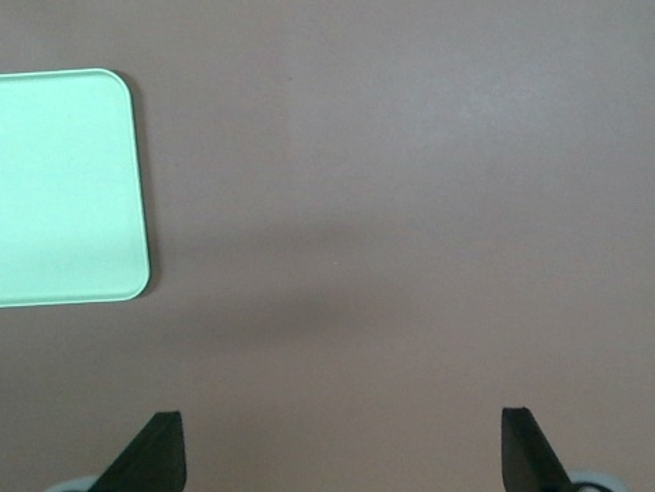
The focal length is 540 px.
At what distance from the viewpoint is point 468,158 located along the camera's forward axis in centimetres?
59.9

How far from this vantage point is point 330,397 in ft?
2.18

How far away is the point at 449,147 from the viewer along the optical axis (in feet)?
1.97

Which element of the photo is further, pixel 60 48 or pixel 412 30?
pixel 60 48

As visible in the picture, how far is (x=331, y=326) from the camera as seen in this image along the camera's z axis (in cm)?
64.9

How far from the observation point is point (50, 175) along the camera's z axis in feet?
2.13

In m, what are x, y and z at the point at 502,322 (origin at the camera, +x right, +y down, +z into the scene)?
(0.206, 0.090, 0.626)

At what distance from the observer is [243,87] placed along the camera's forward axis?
2.011 ft

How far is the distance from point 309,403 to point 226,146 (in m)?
0.32

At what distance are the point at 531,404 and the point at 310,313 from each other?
28.7 centimetres

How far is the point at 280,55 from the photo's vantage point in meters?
0.60

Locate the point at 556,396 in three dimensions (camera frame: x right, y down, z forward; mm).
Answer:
(275, 181, 634)

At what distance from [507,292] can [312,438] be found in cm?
29.5

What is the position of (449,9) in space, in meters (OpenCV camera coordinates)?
(0.134, -0.262, 0.575)

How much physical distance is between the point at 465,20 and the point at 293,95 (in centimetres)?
20.9

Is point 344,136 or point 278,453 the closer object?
point 344,136

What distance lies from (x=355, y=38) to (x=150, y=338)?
42.7 centimetres

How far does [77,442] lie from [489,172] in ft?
1.96

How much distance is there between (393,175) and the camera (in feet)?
2.01

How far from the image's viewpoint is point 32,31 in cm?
62.7

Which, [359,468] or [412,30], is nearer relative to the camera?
[412,30]
